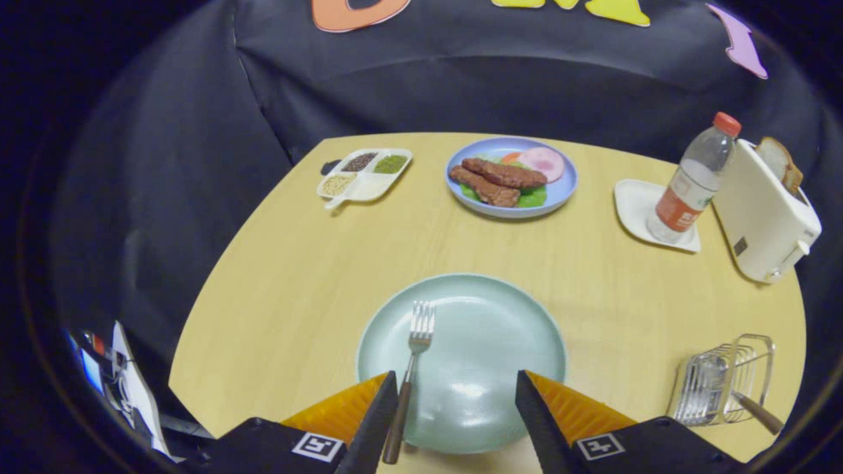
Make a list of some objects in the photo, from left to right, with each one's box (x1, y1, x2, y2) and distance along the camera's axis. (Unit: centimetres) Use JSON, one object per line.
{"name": "white divided sauce dish", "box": [317, 149, 413, 202], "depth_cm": 45.0}
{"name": "light green plate", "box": [357, 274, 566, 454], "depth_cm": 28.3}
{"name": "blue plate", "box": [445, 138, 578, 219], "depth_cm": 40.2}
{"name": "brown sausage", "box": [450, 166, 520, 208], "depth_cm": 37.6}
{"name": "brown sausage", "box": [462, 158, 547, 189], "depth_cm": 38.9}
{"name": "white square plate", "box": [614, 179, 701, 253], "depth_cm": 38.1}

